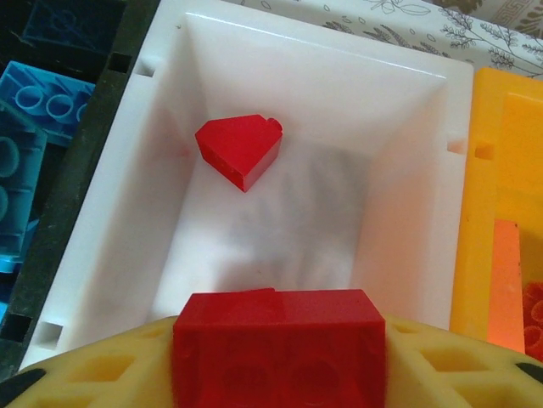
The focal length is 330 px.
1. Would you say the surface at [142, 24] or the surface at [41, 49] is farther from the camera?
The surface at [41, 49].
2. Quick one: the surface at [437, 365] or the surface at [161, 106], which is farther out from the camera?
The surface at [161, 106].
3. I wonder if the surface at [504, 388] is further away from the camera than the surface at [169, 271]. (Y/N)
N.
4. What's the camera depth reading for the surface at [17, 53]?
About 16.2 centimeters.
5. Give an estimate of the distance between the surface at [17, 53] and the surface at [169, 271].
About 13.2 centimeters.
